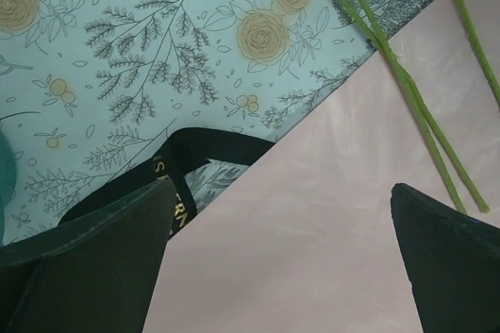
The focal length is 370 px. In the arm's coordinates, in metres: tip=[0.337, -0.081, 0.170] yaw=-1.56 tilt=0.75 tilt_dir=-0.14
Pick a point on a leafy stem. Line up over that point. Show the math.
Leafy stem: pixel (469, 28)
Going straight down, the gripper lands at: (259, 141)
Error right in the picture ≈ 0.168 m
Error up in the picture ≈ 0.089 m
Picture right, in the arm's axes = (cos(yaw), sin(yaw)) = (cos(-1.56), sin(-1.56)) = (0.011, -1.000)
Picture up, in the arm's axes = (-sin(yaw), cos(yaw)) = (1.000, 0.011)
Move = error right × picture right + error up × picture up = 0.168 × (0.011, -1.000) + 0.089 × (1.000, 0.011) = (0.091, -0.167) m
New position = tip + move = (0.337, -0.081) + (0.091, -0.167) = (0.428, -0.248) m
Length of the move = √(0.091² + (-0.167)²) = 0.190 m
Lined up already (within 0.02 m)? 0.190 ≥ 0.02, so no
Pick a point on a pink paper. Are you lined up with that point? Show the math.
Pink paper: pixel (285, 277)
Going straight down, the gripper lands at: (259, 141)
Error right in the picture ≈ 0.022 m
Error up in the picture ≈ -0.119 m
Picture right, in the arm's axes = (cos(yaw), sin(yaw)) = (cos(-1.56), sin(-1.56)) = (0.011, -1.000)
Picture up, in the arm's axes = (-sin(yaw), cos(yaw)) = (1.000, 0.011)
Move = error right × picture right + error up × picture up = 0.022 × (0.011, -1.000) + (-0.119) × (1.000, 0.011) = (-0.119, -0.023) m
New position = tip + move = (0.337, -0.081) + (-0.119, -0.023) = (0.218, -0.104) m
Length of the move = √((-0.119)² + (-0.023)²) = 0.121 m
Lined up (within 0.02 m)? 0.121 ≥ 0.02, so no
